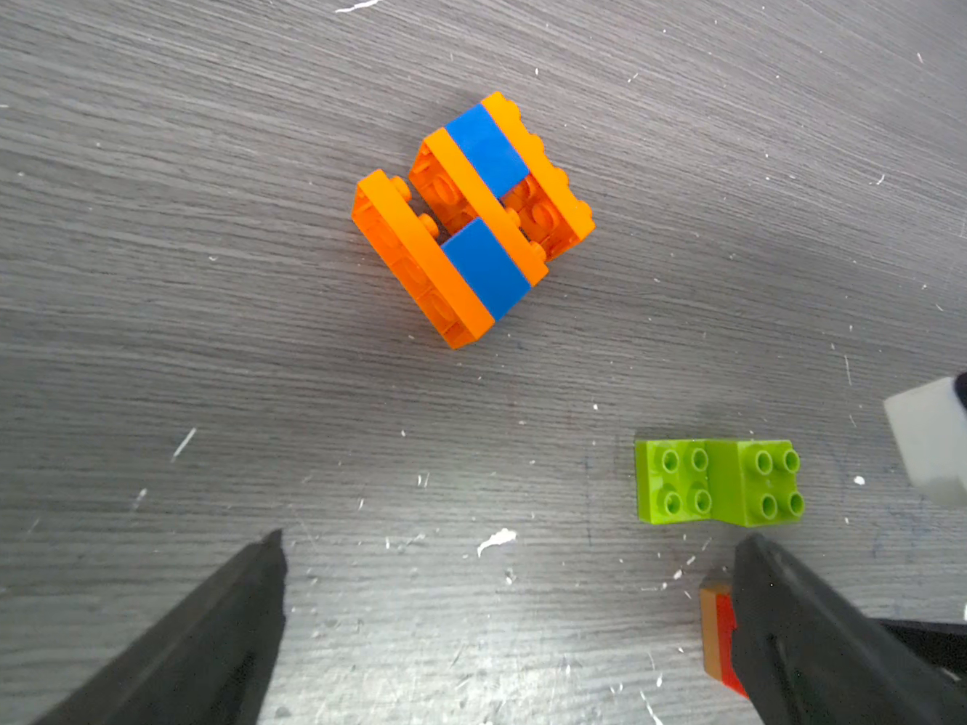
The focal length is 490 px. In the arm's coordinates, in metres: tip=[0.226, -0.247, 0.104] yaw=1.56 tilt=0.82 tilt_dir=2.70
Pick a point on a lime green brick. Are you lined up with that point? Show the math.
Lime green brick: at (729, 481)
Where the gripper would land if lowered vertically: (396, 510)
Error right in the image ≈ 0.135 m
Error up in the image ≈ 0.005 m
Image right, in the arm's axes = (cos(yaw), sin(yaw)) = (cos(1.56), sin(1.56)) = (0.011, 1.000)
Image up, in the arm's axes = (-sin(yaw), cos(yaw)) = (-1.000, 0.011)
Move = error right × image right + error up × image up = 0.135 × (0.011, 1.000) + 0.005 × (-1.000, 0.011) = (-0.004, 0.135) m
Goal = tip + move = (0.226, -0.247) + (-0.004, 0.135) = (0.222, -0.112) m
Length of the move = √((-0.004)² + 0.135²) = 0.135 m
Lined up (within 0.02 m)? 0.135 ≥ 0.02, so no
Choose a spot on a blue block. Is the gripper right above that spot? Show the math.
Blue block: at (476, 253)
Where the gripper would land if lowered vertically: (396, 510)
Error right in the image ≈ 0.017 m
Error up in the image ≈ 0.082 m
Image right, in the arm's axes = (cos(yaw), sin(yaw)) = (cos(1.56), sin(1.56)) = (0.011, 1.000)
Image up, in the arm's axes = (-sin(yaw), cos(yaw)) = (-1.000, 0.011)
Move = error right × image right + error up × image up = 0.017 × (0.011, 1.000) + 0.082 × (-1.000, 0.011) = (-0.082, 0.018) m
Goal = tip + move = (0.226, -0.247) + (-0.082, 0.018) = (0.144, -0.229) m
Length of the move = √((-0.082)² + 0.018²) = 0.084 m
Lined up (within 0.02 m)? 0.084 ≥ 0.02, so no
